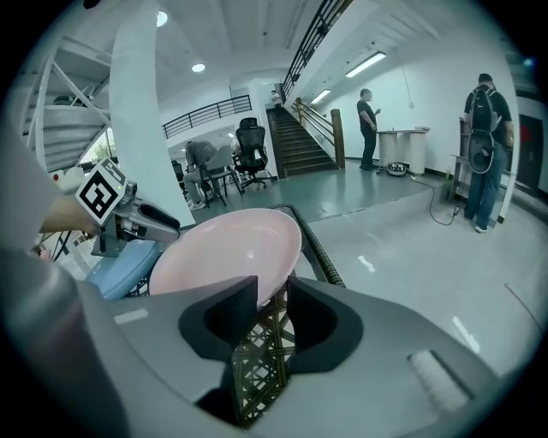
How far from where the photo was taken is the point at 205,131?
17.042ft

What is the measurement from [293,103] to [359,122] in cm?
262.1

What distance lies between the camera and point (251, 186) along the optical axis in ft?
7.922

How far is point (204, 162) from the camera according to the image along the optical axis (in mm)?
1498

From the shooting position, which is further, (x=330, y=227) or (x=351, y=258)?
(x=330, y=227)

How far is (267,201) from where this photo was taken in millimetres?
1558

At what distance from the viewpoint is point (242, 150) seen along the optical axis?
1845 millimetres

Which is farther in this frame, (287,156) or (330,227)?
(287,156)

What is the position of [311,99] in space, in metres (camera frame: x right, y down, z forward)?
(1.260, -4.175, 3.676)

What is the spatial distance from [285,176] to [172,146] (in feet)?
21.943

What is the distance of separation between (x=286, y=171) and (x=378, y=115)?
2684 millimetres

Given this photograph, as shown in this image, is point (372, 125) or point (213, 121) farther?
point (213, 121)

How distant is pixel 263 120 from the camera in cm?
200.2

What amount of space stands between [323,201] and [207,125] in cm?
683.5

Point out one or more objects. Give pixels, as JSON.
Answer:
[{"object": "pink plate", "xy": [227, 249]}]

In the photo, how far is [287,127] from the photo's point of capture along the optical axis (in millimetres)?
3829

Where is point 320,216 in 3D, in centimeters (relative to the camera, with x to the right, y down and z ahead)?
(36.3, 0.3, 103.0)

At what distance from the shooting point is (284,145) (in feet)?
10.506
